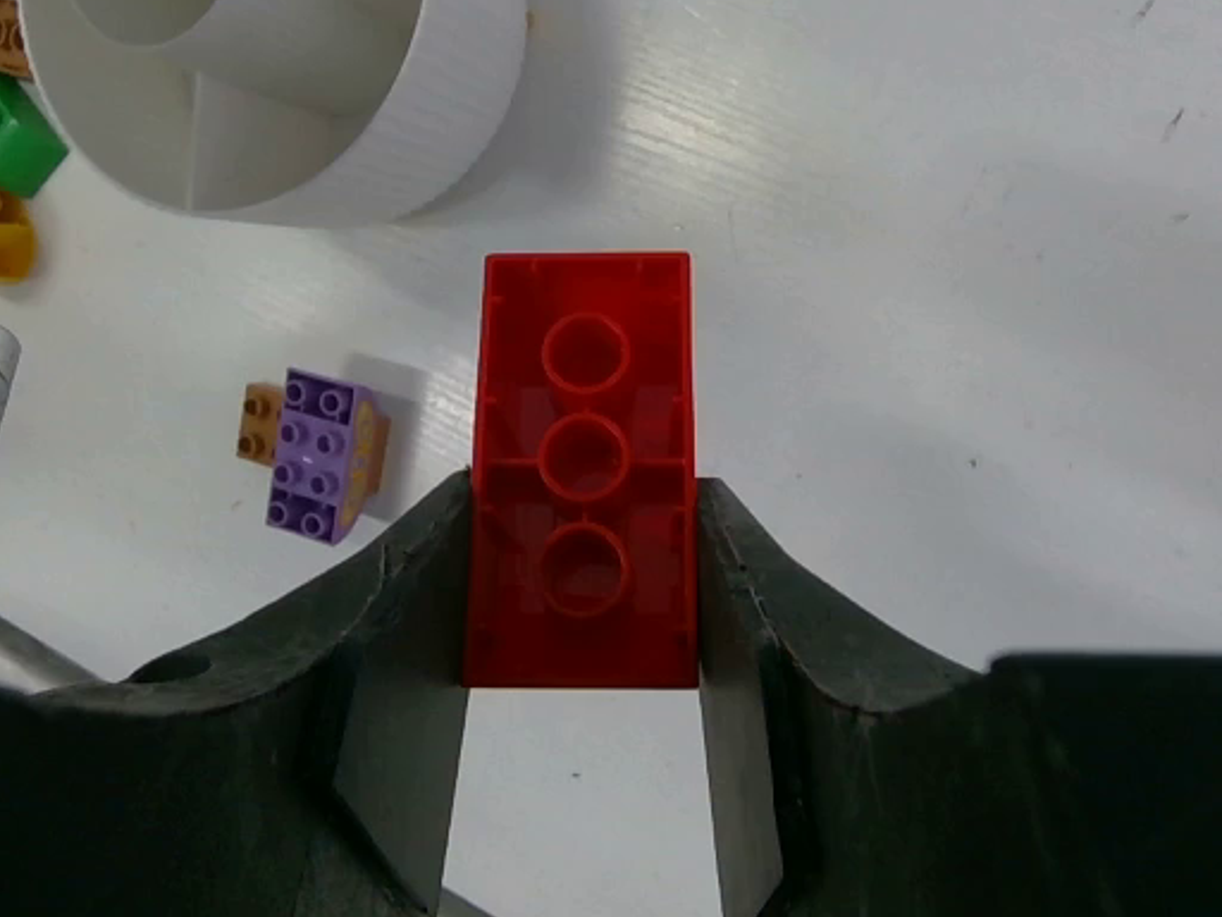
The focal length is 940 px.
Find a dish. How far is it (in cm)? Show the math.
Pixel: (447, 72)
Endpoints: (25, 19), (526, 19)
Size in the image = 526 - 25 = 501 px
True size ≈ 16.1 cm
Depth = focal length * true size / size in the image = 940 * 16.1 / 501 = 30.2 cm
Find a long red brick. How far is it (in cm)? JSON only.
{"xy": [583, 474], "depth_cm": 13.4}
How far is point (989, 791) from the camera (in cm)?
3.7
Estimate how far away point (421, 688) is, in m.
0.104
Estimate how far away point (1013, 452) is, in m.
0.310
